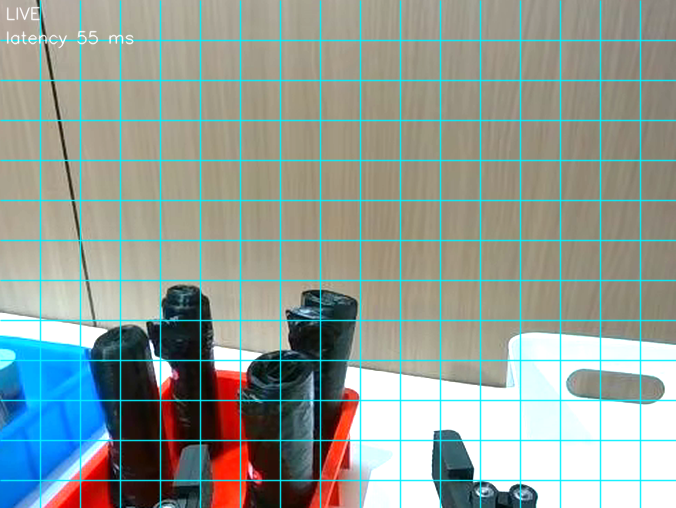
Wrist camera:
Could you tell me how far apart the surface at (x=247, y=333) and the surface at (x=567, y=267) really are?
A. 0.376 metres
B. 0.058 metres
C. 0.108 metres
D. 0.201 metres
A.
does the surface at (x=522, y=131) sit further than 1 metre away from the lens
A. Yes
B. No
B.
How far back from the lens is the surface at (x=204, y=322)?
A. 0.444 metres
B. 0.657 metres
A.
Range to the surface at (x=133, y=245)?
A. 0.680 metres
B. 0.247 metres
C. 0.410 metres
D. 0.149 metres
A.
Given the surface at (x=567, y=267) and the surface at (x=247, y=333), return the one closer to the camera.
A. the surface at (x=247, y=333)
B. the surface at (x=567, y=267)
B.
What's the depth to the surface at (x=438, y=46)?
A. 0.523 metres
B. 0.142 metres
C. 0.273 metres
A.
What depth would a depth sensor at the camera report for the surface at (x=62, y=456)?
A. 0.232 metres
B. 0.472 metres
B.
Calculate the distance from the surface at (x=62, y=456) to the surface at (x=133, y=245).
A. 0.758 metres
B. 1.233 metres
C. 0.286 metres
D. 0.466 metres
C.
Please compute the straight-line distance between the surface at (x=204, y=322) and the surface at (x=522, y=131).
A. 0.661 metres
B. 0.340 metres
B.
